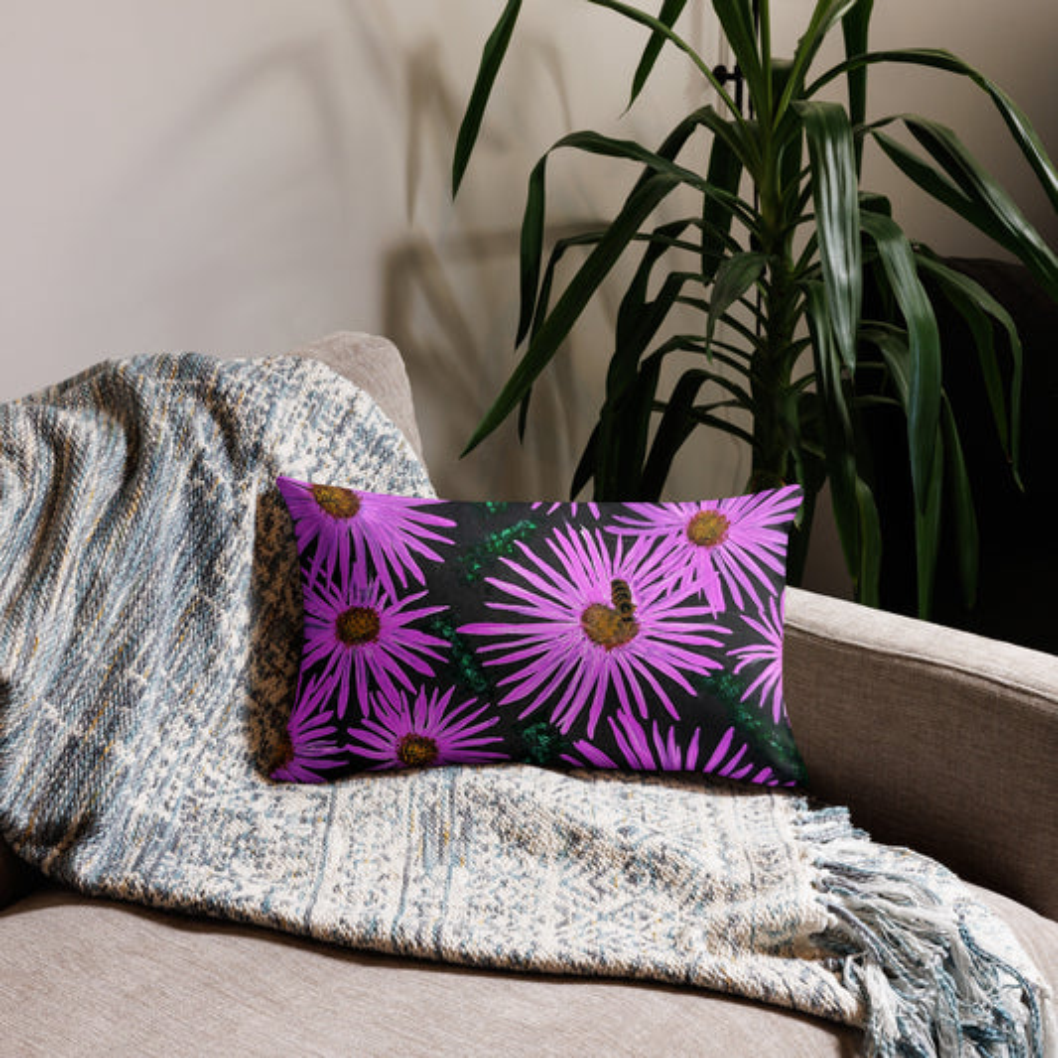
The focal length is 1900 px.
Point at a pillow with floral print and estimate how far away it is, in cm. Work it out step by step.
Location: (540, 634)
Edges: (306, 630), (779, 638)
Apparent size = sqrt((779 - 306)**2 + (638 - 630)**2) = 473 px
Physical size ~ 47.1 cm
Distance from the camera = focal length * physical size / apparent size = 1900 * 47.1 / 473 = 189.2 cm
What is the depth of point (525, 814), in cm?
180.5
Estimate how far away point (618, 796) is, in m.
1.849
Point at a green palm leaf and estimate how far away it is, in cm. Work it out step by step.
Location: (836, 217)
Edges: (824, 104), (850, 368)
Apparent size = sqrt((850 - 824)**2 + (368 - 104)**2) = 265 px
Physical size ~ 30.1 cm
Distance from the camera = focal length * physical size / apparent size = 1900 * 30.1 / 265 = 215.8 cm
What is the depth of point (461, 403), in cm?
284.6
